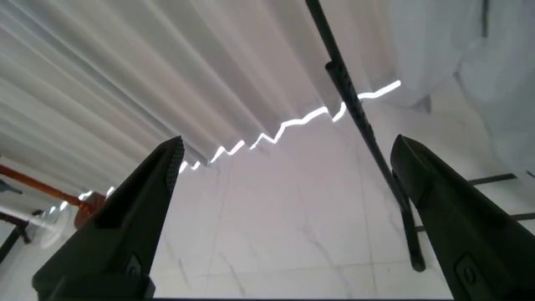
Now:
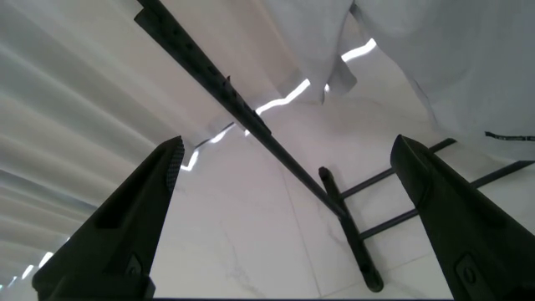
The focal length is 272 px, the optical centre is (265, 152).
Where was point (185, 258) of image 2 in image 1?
[264, 208]
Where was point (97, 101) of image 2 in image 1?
[222, 71]
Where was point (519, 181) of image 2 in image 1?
out of view
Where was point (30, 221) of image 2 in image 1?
[147, 149]
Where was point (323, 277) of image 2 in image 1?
[377, 250]
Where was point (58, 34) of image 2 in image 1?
[210, 17]
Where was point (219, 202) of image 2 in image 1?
[298, 171]
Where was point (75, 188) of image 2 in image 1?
[185, 133]
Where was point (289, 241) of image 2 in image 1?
[354, 217]
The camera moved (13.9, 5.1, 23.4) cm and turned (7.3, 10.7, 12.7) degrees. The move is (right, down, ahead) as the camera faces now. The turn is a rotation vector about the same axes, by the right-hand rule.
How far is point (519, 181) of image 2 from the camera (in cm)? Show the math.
In image 1: out of view, so can't triangulate
Depth by eye ≈ 62.1 cm
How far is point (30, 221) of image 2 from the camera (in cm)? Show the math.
In image 1: (147, 149)
Lens distortion: too large to triangulate
Depth by eye ≈ 132.9 cm
